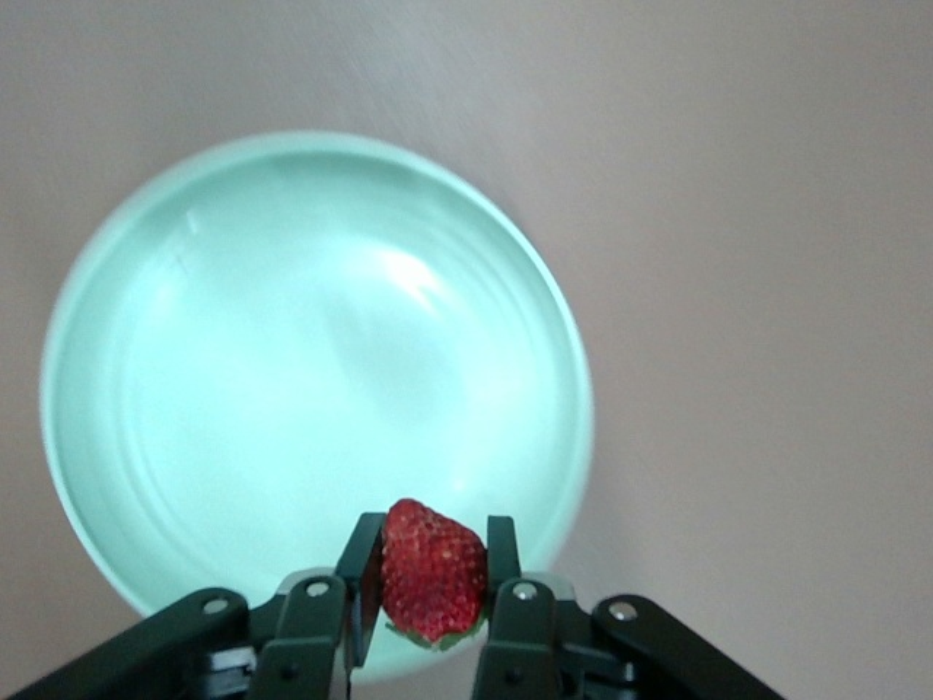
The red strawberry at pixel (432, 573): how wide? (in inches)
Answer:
1.0
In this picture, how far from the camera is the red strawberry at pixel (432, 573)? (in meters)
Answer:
0.130
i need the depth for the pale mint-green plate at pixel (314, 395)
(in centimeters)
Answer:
22.5
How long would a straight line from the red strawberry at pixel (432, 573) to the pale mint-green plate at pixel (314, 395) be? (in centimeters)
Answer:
11.5
